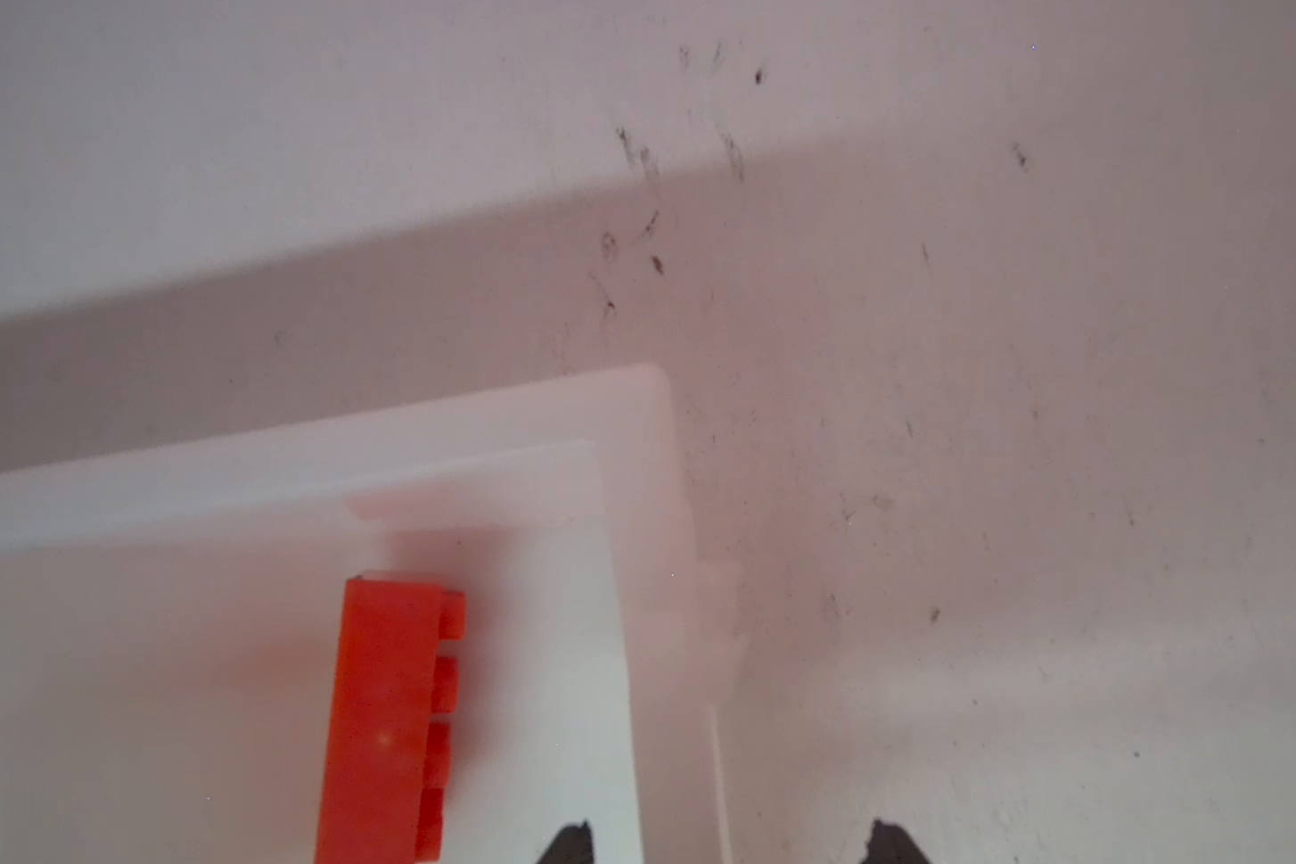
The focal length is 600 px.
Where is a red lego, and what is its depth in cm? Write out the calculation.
Location: (396, 683)
Edge pixels: (328, 738), (450, 751)
Apparent size = √((450 − 328)² + (751 − 738)²) = 123 px
True size ≈ 2.7 cm
Depth = focal length × true size / apparent size = 600 × 2.7 / 123 = 13.2 cm
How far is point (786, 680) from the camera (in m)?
0.154
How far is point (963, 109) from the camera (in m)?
0.156
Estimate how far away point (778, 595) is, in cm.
15.5
